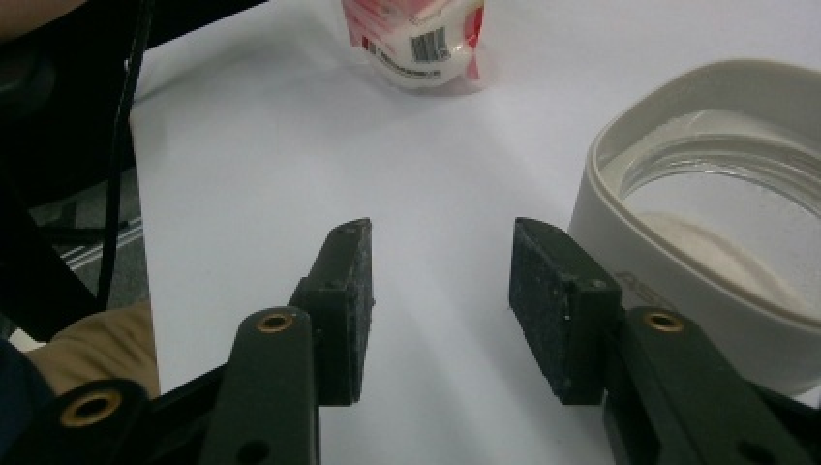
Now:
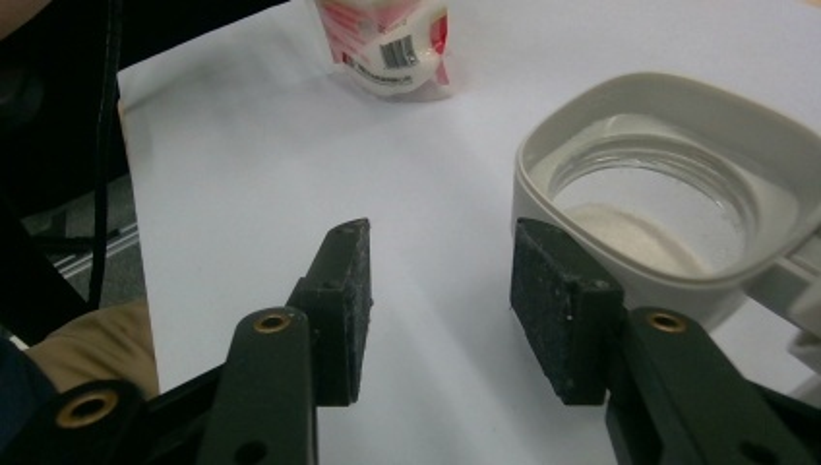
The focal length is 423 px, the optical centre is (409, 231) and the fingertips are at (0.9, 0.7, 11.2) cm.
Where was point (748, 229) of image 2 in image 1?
out of view
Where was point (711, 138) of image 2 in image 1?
[814, 138]
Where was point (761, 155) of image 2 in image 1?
out of view
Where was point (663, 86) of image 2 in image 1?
[762, 75]
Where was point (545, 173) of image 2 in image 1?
[616, 174]
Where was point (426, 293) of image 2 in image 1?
[445, 292]
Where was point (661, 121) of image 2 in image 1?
[753, 118]
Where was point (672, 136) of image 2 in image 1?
[767, 137]
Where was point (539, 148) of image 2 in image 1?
[612, 146]
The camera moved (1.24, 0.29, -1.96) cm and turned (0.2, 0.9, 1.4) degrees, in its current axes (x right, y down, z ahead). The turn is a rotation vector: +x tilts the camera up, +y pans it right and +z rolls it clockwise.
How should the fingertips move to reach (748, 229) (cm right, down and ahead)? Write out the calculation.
In image 1: out of view, so can't triangulate
Depth by eye ≈ 12.7 cm
Right of the camera = (x - centre x) · depth / focal length = (748 - 409) · 12.7 / 423 = 10.2 cm
Down from the camera = (y - centre y) · depth / focal length = (229 - 231) · 12.7 / 423 = -0.1 cm
From the fingertips = (right, down, depth) - fingertips = (10.2, -0.1, 12.7) - (0.9, 0.7, 11.2) = (9.3, -0.8, 1.5) cm
Would the fingertips close on that exact spot? no
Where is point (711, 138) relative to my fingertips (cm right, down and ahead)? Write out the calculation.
In image 1: (814, 138)
Lens distortion: small
Corrected for the turn = (814, 138) rotated by (-0.2, -0.9, -1.4) degrees = (799, 131)
Shift in x = 799 - 711 = 88 px
Pixels from centre = 799 - 409 = 390 px
Depth = (focal length · move right - pixels from centre · move ahead) / shift = (423 · 1.24 - 390 · (-1.96)) / 88 = (524.52 - (-764.4)) / 88 = 1288.92 / 88 = 14.6 cm
Right of the camera = (x - centre x) · depth / focal length = (711 - 409) · 14.6 / 423 = 10.4 cm
Down from the camera = (y - centre y) · depth / focal length = (138 - 231) · 14.6 / 423 = -3.2 cm
From the fingertips = (right, down, depth) - fingertips = (10.4, -3.2, 14.6) - (0.9, 0.7, 11.2) = (9.5, -3.9, 3.4) cm
Would the fingertips close on that exact spot? no
